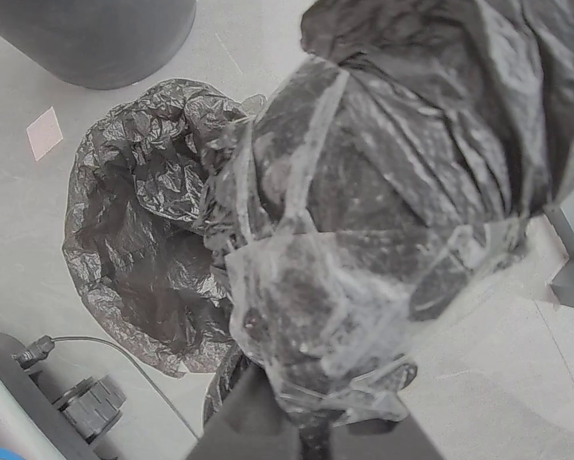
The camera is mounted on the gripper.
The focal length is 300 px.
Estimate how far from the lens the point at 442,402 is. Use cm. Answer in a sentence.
The distance between the lens and the point at 442,402 is 50.2 centimetres.
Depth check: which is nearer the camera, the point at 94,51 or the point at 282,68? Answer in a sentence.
Of the point at 282,68 and the point at 94,51, the one nearer the lens is the point at 94,51.
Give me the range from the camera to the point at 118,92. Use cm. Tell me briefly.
The point at 118,92 sits 47.2 centimetres from the camera.
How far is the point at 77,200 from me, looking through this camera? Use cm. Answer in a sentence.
In this image, the depth of the point at 77,200 is roughly 23.3 centimetres.
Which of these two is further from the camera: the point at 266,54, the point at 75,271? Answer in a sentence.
Depth comparison of the point at 266,54 and the point at 75,271: the farther is the point at 266,54.
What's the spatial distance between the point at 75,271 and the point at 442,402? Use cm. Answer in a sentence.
Measured point to point, the point at 75,271 and the point at 442,402 are 59.7 centimetres apart.
